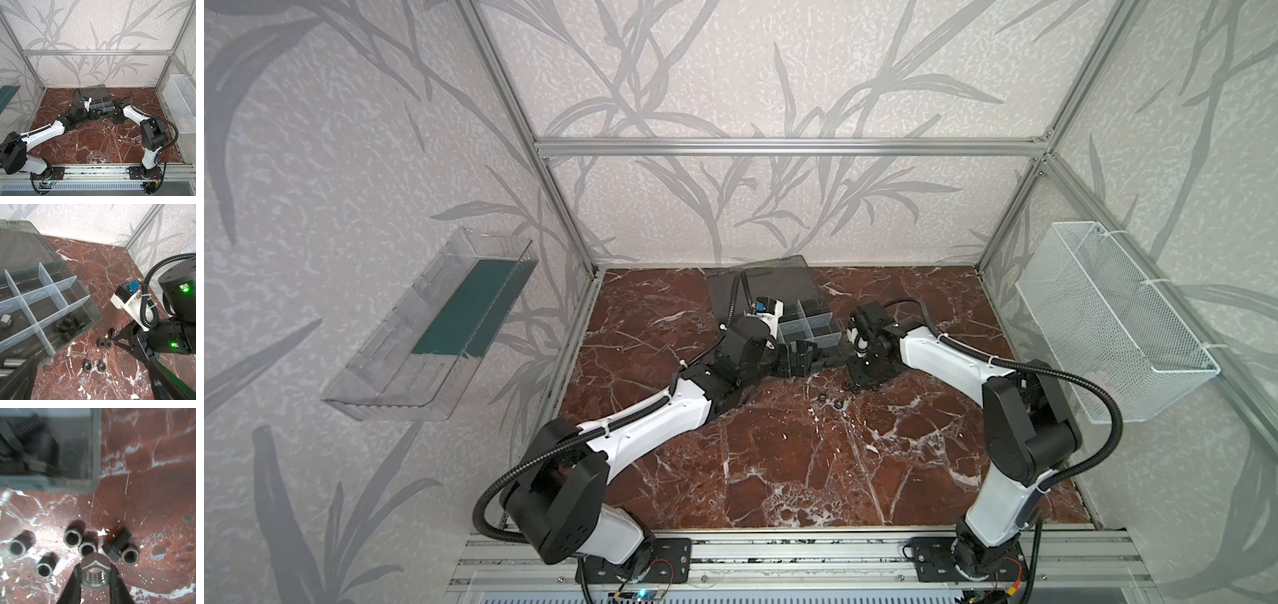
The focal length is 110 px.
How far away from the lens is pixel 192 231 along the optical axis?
49.6cm

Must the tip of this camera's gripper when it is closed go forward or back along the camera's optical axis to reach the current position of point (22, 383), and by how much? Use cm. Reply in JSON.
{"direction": "back", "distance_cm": 1.9}

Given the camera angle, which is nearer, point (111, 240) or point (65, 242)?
point (65, 242)

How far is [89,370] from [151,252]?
0.644 m

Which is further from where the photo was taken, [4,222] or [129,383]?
[4,222]

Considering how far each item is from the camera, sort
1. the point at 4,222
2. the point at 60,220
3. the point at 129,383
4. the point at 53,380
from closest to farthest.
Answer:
1. the point at 53,380
2. the point at 129,383
3. the point at 4,222
4. the point at 60,220

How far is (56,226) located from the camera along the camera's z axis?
0.429 m

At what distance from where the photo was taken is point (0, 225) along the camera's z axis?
315 millimetres

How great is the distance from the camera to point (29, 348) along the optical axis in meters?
0.224

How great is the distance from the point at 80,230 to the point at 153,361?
0.546 metres

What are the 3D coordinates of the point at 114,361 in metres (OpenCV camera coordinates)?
(0.044, 0.154, 0.310)

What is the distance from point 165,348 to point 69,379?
0.201 meters

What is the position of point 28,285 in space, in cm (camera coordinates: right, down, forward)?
(-18.2, -4.0, 28.0)

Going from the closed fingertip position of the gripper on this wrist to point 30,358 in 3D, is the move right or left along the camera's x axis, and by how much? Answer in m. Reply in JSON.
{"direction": "left", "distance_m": 0.050}

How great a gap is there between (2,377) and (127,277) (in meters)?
0.530

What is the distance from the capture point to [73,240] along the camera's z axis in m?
0.466

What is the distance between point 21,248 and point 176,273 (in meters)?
0.390

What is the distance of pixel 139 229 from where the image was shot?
63.7 cm

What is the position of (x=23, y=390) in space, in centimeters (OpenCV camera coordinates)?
(-5.4, 6.0, 7.8)

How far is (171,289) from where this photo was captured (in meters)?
0.141

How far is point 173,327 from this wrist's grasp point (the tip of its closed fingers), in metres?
0.148

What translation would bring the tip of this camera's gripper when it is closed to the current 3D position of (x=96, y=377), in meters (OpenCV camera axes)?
(0.001, 0.121, 0.173)

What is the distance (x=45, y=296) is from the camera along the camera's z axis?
27.9 cm

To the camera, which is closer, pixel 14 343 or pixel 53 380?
pixel 14 343

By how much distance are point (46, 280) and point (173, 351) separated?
0.981 ft

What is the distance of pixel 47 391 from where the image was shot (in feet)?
0.691

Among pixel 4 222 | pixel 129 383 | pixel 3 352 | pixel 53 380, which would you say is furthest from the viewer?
pixel 4 222
